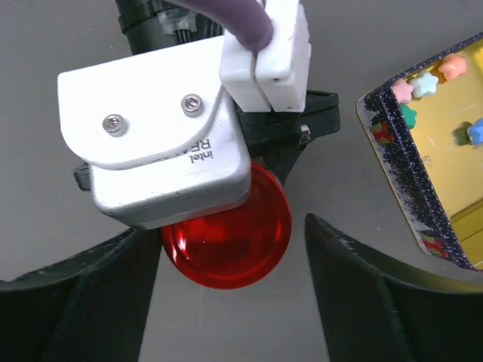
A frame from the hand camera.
**Depth to the glossy red lid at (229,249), please. Answer in centimeters.**
14.2 centimeters

**How far must I translate sideways so my jaws align with the glossy red lid, in centimeters?**
0.2 centimeters left

